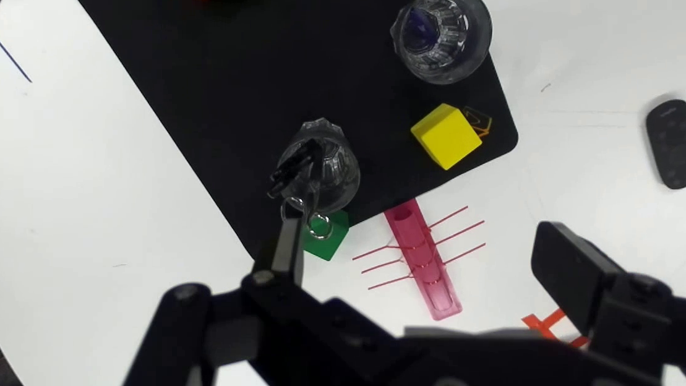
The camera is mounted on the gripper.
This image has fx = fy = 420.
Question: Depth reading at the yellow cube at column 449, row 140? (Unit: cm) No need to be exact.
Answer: 46 cm.

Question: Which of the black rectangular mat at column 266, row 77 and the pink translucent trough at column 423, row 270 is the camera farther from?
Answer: The pink translucent trough.

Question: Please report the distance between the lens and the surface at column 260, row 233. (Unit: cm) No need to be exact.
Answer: 55 cm.

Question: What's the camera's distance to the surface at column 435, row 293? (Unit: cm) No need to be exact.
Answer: 57 cm.

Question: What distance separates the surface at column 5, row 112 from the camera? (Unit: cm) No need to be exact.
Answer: 48 cm.

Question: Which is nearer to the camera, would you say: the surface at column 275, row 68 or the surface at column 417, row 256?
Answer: The surface at column 275, row 68.

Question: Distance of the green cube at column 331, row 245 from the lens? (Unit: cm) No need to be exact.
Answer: 50 cm.

